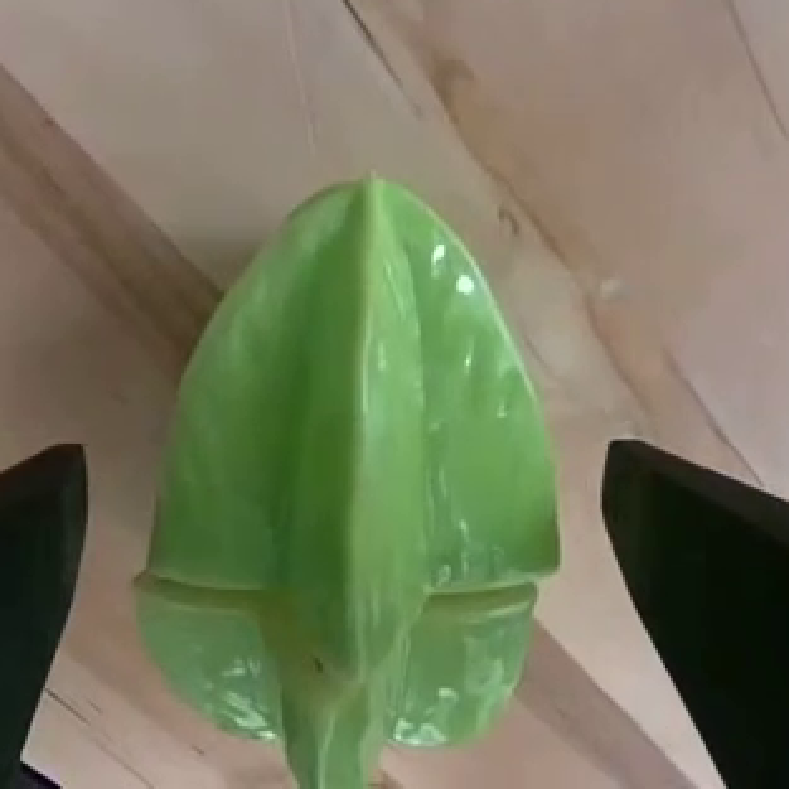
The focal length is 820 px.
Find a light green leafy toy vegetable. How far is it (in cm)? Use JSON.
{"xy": [354, 545], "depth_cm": 8.5}
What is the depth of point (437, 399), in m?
0.089
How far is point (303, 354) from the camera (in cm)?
8.9
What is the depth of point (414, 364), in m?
0.087
